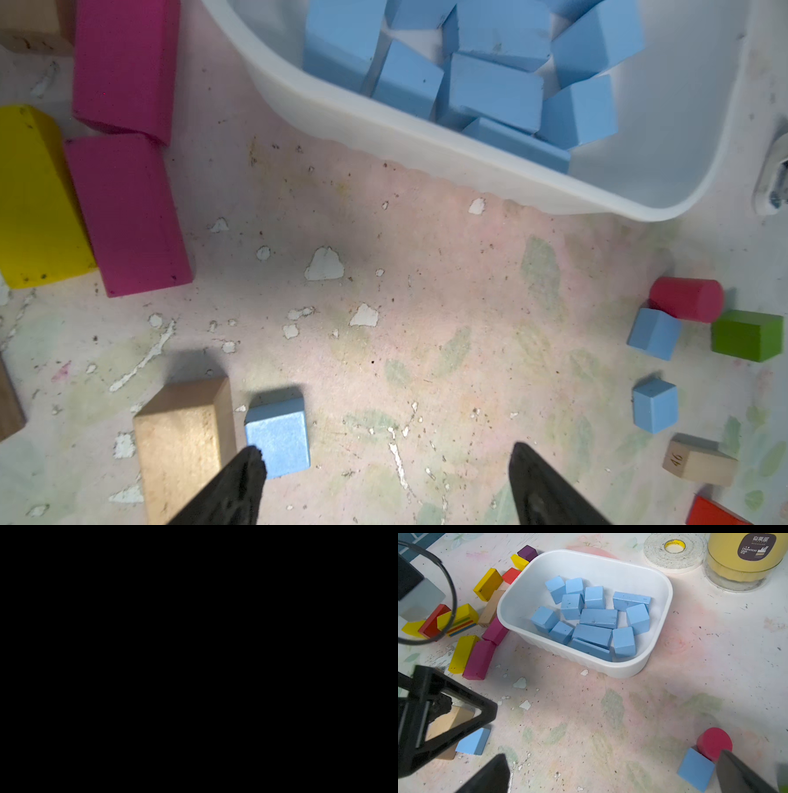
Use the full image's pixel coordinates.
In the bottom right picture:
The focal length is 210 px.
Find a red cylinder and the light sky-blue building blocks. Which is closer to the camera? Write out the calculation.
Red cylinder: at (713, 742), depth: about 22.8 cm
Light sky-blue building blocks: at (598, 618), depth: about 34.9 cm
Depths: 22.8 < 34.9
Closer to the camera: red cylinder
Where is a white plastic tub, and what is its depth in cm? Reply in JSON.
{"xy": [629, 668], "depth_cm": 25.7}
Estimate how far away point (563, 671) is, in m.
0.33
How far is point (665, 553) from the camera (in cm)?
42.5
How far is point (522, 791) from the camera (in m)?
0.25
